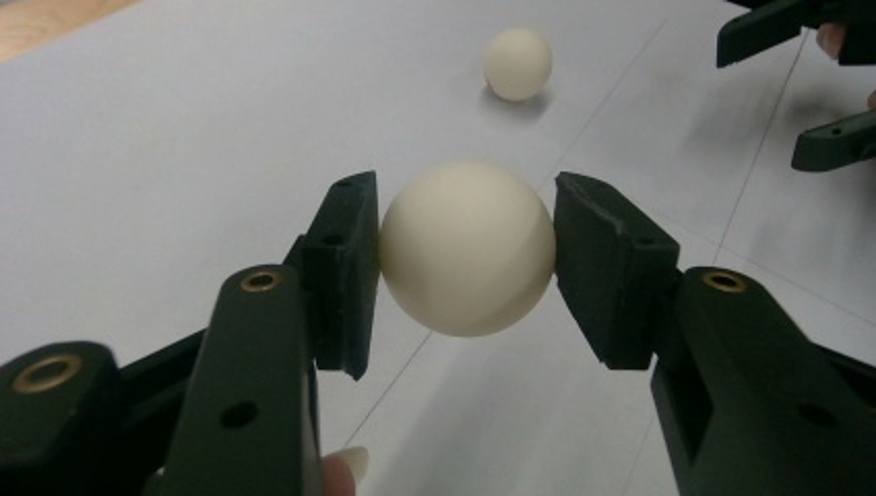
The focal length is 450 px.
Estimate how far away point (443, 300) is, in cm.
10.4
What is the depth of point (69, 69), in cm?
26.8
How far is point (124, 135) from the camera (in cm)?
24.0
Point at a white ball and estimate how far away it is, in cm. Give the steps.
Position in the image: (519, 50)
Opposite edges: (486, 65), (550, 65)
Apparent span = 550 - 486 = 64 px
Real span: about 3.6 cm
Distance = focal length * real span / apparent span = 450 * 3.6 / 64 = 25.3 cm
